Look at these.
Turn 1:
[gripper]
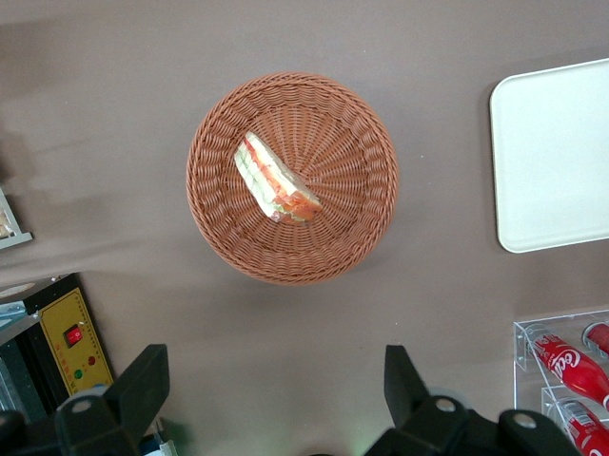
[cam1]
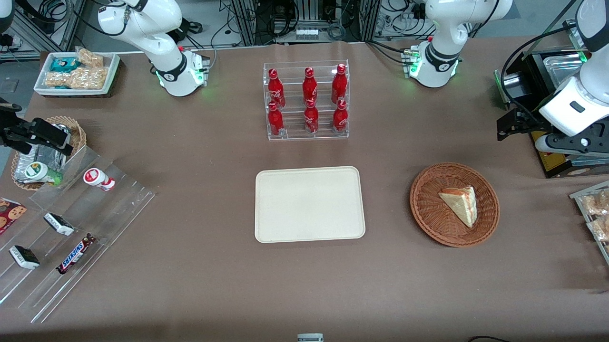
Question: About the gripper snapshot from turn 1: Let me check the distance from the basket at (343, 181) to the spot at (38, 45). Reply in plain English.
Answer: ~47 cm

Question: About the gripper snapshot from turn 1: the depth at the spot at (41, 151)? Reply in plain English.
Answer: It's about 56 cm away.

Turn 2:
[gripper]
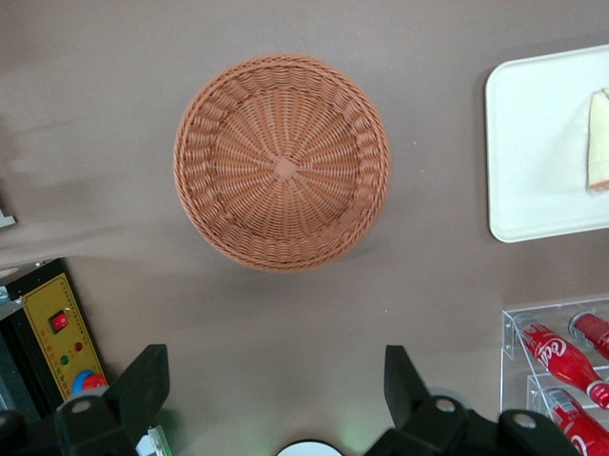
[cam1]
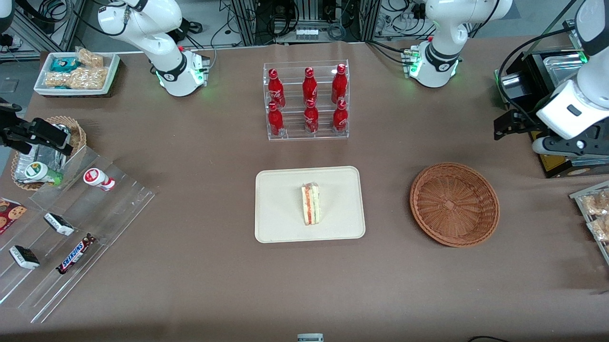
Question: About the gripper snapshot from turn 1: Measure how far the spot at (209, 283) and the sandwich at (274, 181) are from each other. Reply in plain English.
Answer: Around 24 cm.

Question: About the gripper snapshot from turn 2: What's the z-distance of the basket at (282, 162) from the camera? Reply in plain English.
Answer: About 54 cm.

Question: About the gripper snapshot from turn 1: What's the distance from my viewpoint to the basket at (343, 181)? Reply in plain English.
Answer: 55 cm from the camera.

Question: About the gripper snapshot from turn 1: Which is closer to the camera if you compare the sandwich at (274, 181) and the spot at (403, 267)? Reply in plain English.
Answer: Looks like the sandwich at (274, 181).

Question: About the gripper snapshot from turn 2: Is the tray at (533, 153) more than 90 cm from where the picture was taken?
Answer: No.

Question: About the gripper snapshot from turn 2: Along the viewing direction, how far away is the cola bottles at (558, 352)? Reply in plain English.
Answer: 52 cm.

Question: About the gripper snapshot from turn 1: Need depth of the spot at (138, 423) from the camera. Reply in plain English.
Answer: Around 12 cm.

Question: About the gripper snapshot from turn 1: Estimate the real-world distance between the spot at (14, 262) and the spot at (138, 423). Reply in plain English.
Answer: It's about 63 cm.

